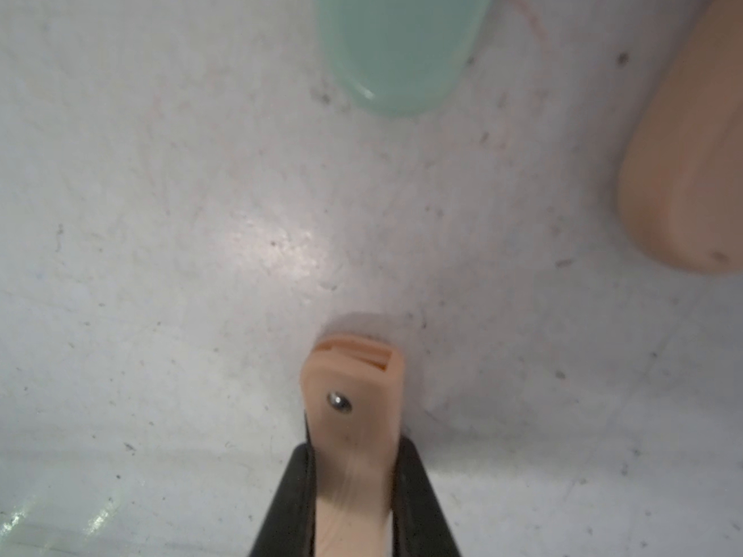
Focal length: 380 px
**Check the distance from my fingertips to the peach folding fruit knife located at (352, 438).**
1.8 cm

